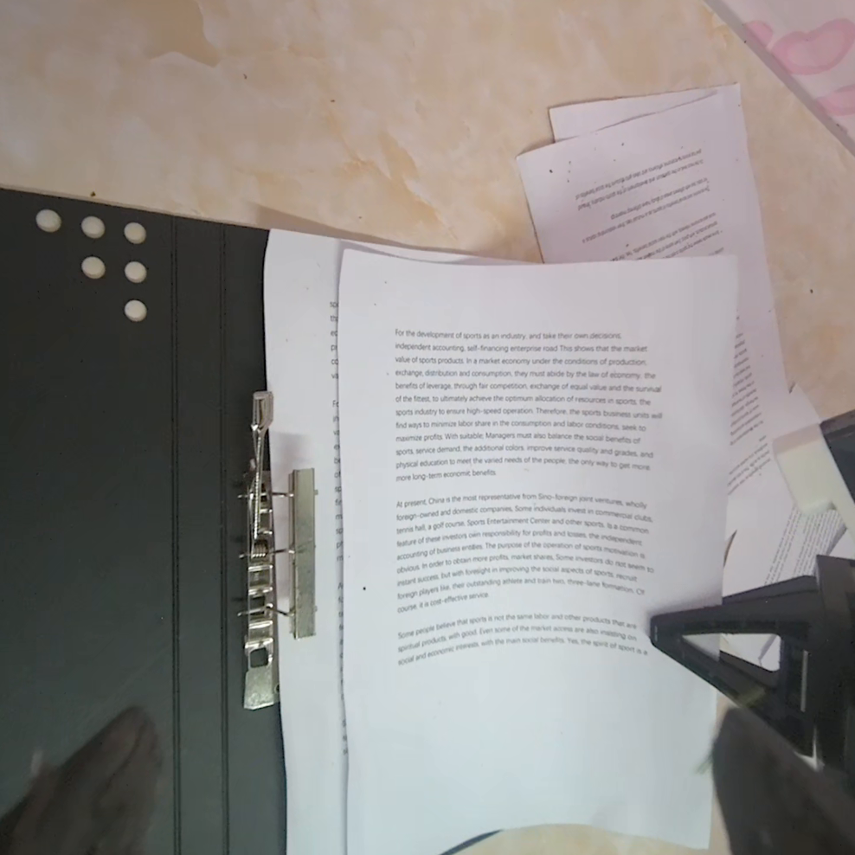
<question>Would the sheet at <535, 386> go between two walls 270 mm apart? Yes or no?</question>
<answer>Yes.</answer>
